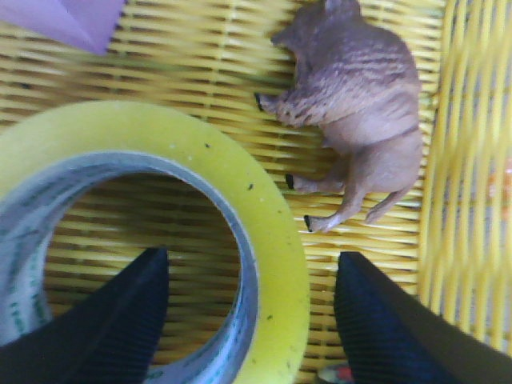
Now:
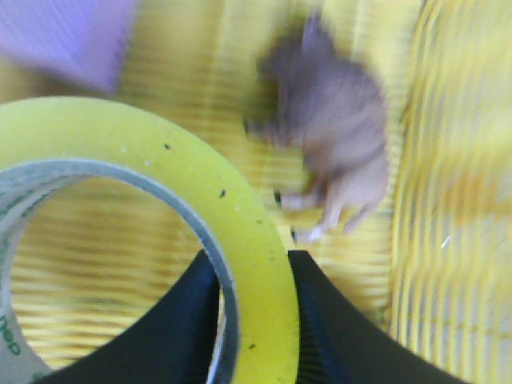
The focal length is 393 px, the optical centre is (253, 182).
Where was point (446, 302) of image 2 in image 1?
[483, 304]
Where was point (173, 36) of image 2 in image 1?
out of view
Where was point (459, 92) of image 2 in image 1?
[500, 68]
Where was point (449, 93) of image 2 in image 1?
[487, 70]
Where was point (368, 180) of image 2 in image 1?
[396, 166]
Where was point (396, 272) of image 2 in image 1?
[425, 268]
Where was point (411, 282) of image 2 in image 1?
[443, 281]
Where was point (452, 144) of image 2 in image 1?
[491, 127]
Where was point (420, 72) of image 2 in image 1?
[454, 49]
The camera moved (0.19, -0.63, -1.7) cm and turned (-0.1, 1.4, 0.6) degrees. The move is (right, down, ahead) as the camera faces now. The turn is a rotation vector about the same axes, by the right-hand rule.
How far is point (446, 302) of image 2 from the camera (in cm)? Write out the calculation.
Same point in image 1: (483, 304)
Lens distortion: small
Without the rotation = (483, 304) rotated by (0.1, -1.4, -0.6) degrees = (471, 299)
Shift in x = 471 - 446 = 25 px
Pixels from centre = 471 - 253 = 218 px
Depth = (focal length · move right - pixels from centre · move ahead) / shift = (393 · 0.19 - 218 · (-1.7)) / 25 = (74.67 - (-370.6)) / 25 = 445.27 / 25 = 17.8 cm
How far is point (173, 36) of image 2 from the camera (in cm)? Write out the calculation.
Same point in image 1: out of view, so can't triangulate
Depth ≈ 19.1 cm
